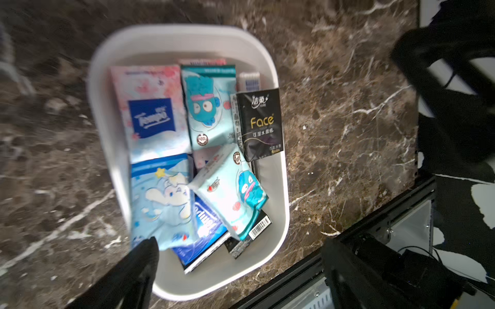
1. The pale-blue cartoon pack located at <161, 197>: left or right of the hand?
Left, I think.
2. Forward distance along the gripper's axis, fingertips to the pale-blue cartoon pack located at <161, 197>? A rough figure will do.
Roughly 50 mm.
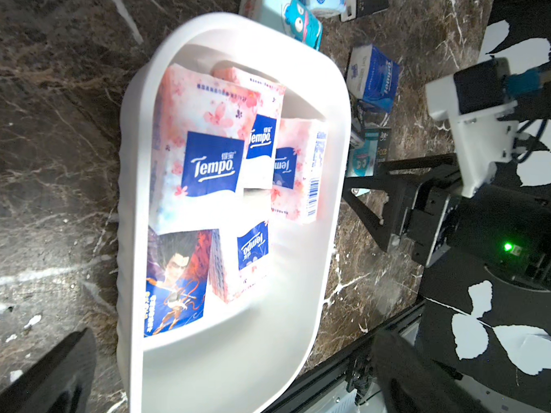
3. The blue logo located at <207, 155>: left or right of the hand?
Left, I think.
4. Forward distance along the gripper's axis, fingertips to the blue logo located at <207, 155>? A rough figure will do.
Roughly 65 mm.
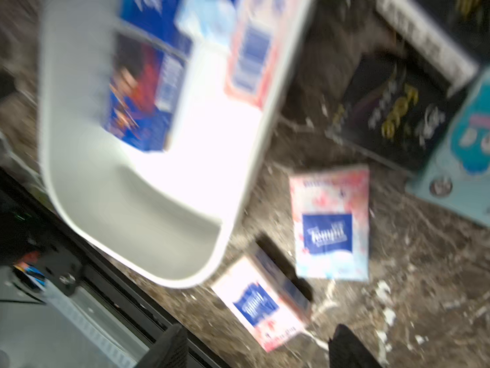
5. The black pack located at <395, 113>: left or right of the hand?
Right, I think.
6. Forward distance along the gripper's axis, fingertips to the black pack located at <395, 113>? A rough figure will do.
Roughly 86 mm.
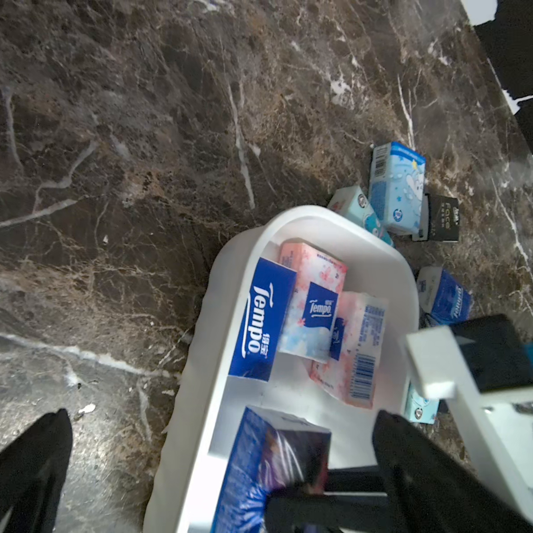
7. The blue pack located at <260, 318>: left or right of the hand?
Right, I think.
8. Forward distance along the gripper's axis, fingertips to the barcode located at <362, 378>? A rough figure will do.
Roughly 89 mm.
